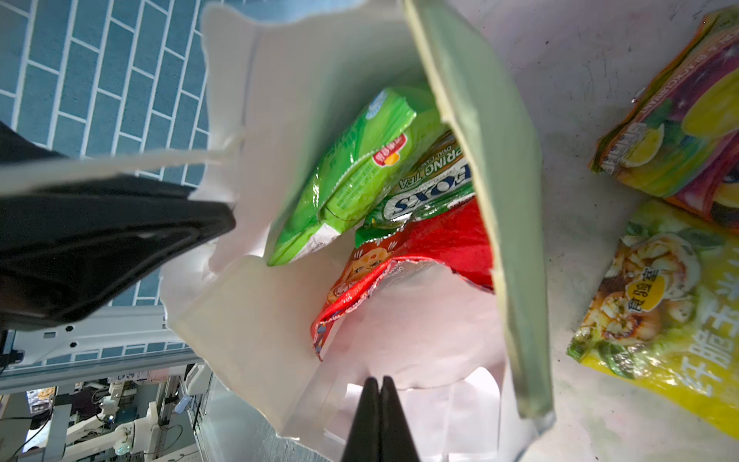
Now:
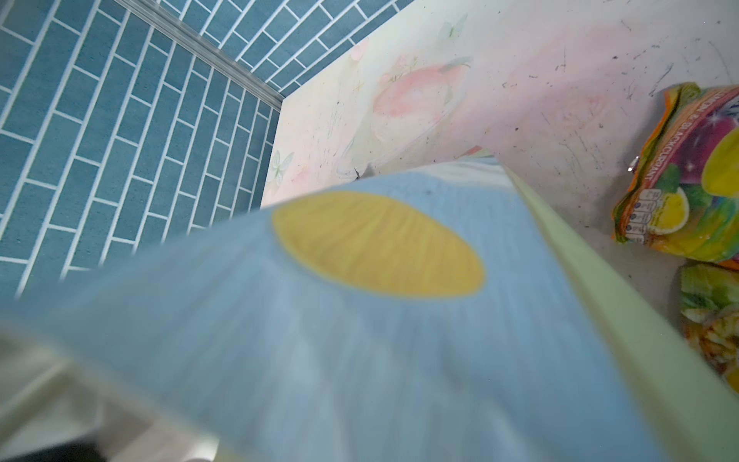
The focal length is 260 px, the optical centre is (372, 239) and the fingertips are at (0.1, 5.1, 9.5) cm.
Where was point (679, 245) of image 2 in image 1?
[639, 178]
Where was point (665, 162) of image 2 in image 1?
[664, 96]
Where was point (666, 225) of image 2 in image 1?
[636, 159]
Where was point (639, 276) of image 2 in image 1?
[603, 206]
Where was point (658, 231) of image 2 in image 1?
[628, 164]
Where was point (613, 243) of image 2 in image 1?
[590, 173]
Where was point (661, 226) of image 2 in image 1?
[632, 160]
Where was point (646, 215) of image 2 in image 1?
[624, 147]
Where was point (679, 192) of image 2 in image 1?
[660, 128]
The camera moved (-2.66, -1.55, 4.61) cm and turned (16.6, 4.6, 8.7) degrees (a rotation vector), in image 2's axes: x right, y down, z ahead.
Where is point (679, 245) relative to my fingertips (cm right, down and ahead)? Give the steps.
Same point in image 1: (639, 178)
Lens distortion: small
With the camera's turn undone = (639, 178) rotated by (-16.6, -4.6, -8.7) degrees = (584, 222)
Parallax in x = 584 - 679 = -95 px
Pixels from centre = 584 - 372 = 212 px
Depth = (focal length × move right - pixels from centre × move ahead) / parallax = (260 × (-2.66) - 212 × 4.61) / (-95) = (-691.6 - 977.32) / (-95) = -1668.92 / (-95) = 17.6 cm
Right of the camera ≈ 20.9 cm
Down from the camera ≈ 0.3 cm
From the fingertips = (right, down, depth) - fingertips = (20.9, 0.3, 17.6) - (0.1, 5.1, 9.5) = (20.8, -4.8, 8.1) cm
Between the fingers? no
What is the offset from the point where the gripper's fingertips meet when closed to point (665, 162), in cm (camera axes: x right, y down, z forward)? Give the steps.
Same point in image 1: (664, 96)
Lens distortion: small
With the camera's turn undone = (664, 96) rotated by (-16.6, -4.6, -8.7) degrees = (577, 157)
Parallax in x = 577 - 665 = -88 px
Pixels from centre = 577 - 372 = 205 px
Depth = (focal length × move right - pixels from centre × move ahead) / parallax = (260 × (-2.66) - 205 × 4.61) / (-88) = (-691.6 - 945.05) / (-88) = -1636.65 / (-88) = 18.6 cm
Right of the camera ≈ 21.1 cm
Down from the camera ≈ -5.2 cm
From the fingertips = (right, down, depth) - fingertips = (21.1, -5.2, 18.6) - (0.1, 5.1, 9.5) = (21.0, -10.3, 9.1) cm
Between the fingers? no
